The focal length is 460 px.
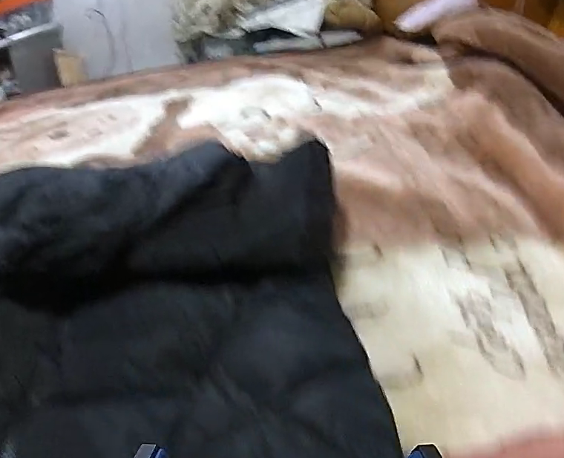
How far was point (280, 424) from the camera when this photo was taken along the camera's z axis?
244 mm

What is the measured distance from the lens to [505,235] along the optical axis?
44.8 centimetres

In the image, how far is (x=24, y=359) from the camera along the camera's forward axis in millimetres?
329

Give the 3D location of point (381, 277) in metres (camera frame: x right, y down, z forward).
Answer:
(0.092, 0.044, 0.422)

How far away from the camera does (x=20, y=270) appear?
36.6 centimetres

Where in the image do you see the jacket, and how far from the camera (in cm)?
(139, 375), 29.4 cm

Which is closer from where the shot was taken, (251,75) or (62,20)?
(251,75)

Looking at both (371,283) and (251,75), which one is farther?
(251,75)

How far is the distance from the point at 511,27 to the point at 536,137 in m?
0.276

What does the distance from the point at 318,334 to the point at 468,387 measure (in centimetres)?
11.9

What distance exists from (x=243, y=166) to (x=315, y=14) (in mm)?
1509

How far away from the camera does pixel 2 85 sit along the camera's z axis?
5.620 ft

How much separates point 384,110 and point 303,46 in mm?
990

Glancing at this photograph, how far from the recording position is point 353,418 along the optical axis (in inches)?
9.55

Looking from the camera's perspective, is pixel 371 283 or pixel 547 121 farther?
pixel 547 121

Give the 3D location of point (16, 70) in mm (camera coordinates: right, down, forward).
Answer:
(-1096, -743, 1642)

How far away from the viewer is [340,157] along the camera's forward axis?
0.641m

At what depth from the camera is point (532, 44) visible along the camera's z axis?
25.41 inches
